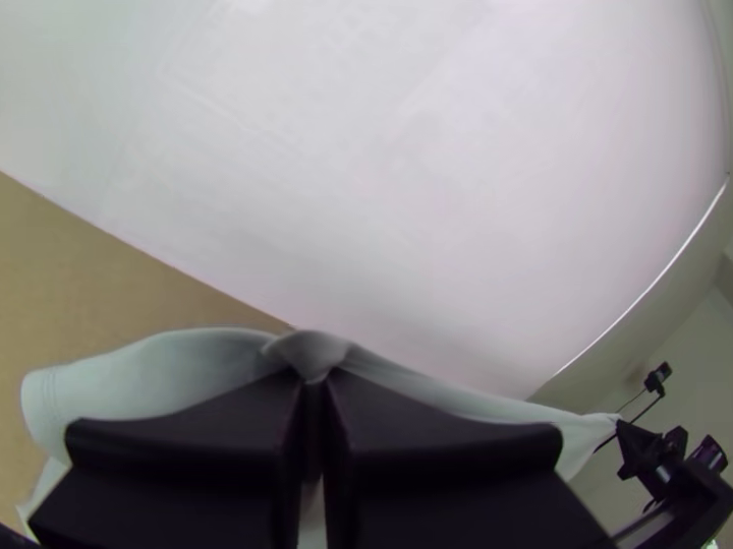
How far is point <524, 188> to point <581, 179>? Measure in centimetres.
About 14.3cm apart.
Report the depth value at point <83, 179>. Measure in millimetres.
That's 322mm.
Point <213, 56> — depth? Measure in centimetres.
Roughly 30.0cm from the viewpoint.
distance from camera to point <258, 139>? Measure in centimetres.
That's 37.5cm.
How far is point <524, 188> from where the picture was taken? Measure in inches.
Looks like 20.6in.
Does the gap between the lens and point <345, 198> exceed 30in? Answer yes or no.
No.
